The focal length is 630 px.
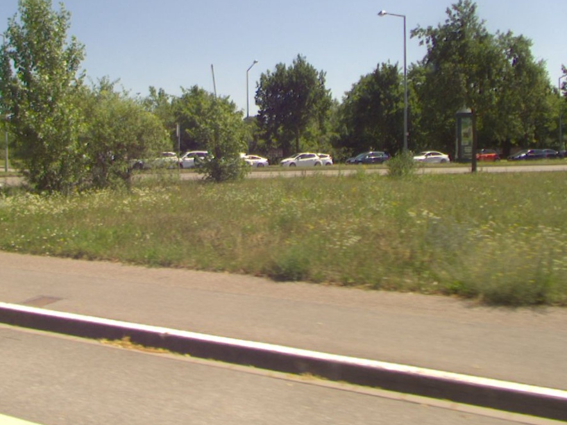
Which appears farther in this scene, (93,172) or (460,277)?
(93,172)

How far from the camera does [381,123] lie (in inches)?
2688

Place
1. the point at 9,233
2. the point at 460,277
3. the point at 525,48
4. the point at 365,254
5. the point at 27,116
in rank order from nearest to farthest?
the point at 460,277, the point at 365,254, the point at 9,233, the point at 27,116, the point at 525,48

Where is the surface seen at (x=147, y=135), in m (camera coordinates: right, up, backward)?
(-4.50, 2.45, -20.43)

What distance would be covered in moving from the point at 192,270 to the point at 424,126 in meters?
67.5

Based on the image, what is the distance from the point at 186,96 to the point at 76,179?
44.8m

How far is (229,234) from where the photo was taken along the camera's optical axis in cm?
924

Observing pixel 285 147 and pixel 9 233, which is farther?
pixel 285 147

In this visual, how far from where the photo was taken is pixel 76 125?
17.5 metres

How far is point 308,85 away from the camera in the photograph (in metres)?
62.6

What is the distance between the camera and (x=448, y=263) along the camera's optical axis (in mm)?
6890

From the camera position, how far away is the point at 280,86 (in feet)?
208

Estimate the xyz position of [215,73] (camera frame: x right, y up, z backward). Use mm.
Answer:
(-2908, 5686, -26317)

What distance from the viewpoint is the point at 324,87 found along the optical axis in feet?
216

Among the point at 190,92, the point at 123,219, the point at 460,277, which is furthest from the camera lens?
the point at 190,92

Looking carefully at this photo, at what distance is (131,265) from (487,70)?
36.2m

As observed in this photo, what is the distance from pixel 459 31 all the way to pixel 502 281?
125ft

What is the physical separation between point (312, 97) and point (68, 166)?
4671 cm

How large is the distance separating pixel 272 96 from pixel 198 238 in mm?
57079

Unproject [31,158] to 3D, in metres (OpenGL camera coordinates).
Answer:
(-7.15, 1.45, -17.11)

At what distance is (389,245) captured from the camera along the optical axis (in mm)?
8273

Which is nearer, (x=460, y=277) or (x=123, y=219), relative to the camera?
(x=460, y=277)

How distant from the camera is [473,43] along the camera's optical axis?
39480mm
